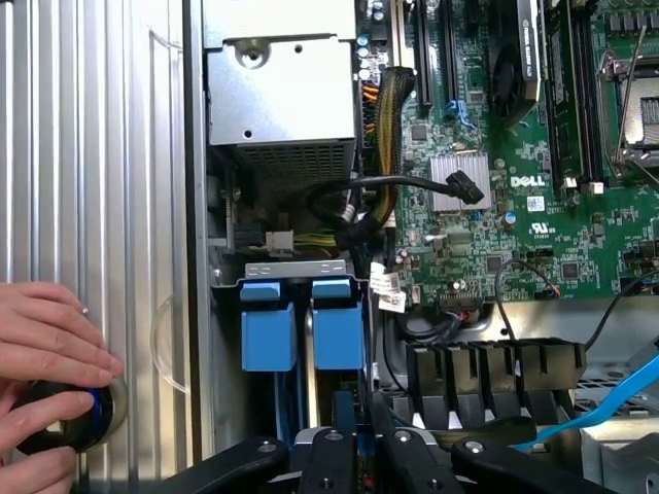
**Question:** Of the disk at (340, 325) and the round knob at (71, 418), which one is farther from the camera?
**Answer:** the round knob

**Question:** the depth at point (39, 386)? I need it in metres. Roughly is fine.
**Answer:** roughly 0.29 m

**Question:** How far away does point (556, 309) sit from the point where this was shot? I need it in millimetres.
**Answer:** roughly 325 mm

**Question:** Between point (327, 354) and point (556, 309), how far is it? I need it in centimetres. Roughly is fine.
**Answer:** roughly 24 cm

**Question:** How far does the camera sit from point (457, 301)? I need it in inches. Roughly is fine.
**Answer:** roughly 12 in

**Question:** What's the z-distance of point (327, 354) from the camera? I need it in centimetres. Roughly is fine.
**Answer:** roughly 18 cm

